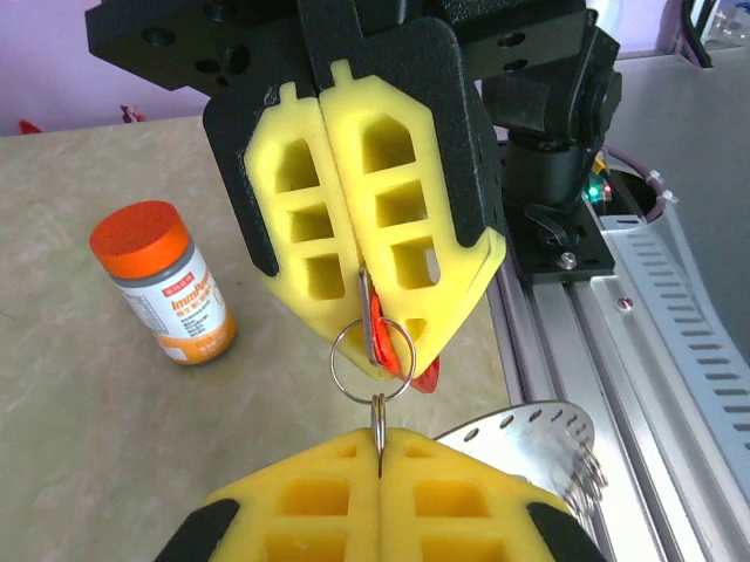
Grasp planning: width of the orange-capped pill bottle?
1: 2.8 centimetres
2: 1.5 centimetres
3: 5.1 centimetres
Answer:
3
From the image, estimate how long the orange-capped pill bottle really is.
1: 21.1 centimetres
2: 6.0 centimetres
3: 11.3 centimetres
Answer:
3
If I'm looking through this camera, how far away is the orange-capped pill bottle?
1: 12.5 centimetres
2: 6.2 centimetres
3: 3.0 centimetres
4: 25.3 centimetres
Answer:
4
